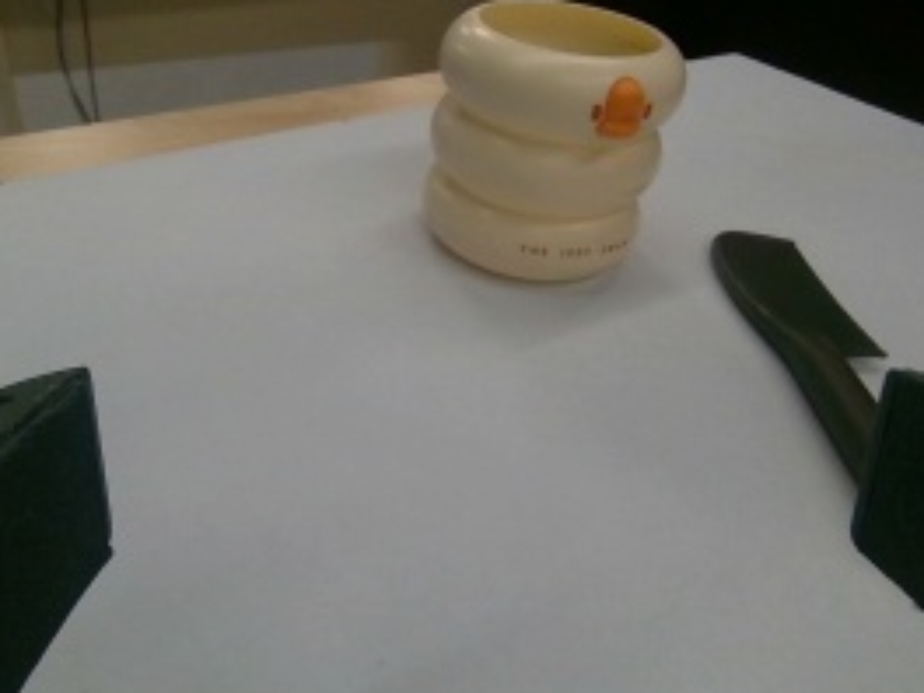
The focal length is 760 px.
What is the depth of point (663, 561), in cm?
22.9
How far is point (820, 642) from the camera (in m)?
0.211
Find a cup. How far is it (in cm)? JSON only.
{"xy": [565, 75], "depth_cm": 28.2}
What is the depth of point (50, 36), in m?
1.365
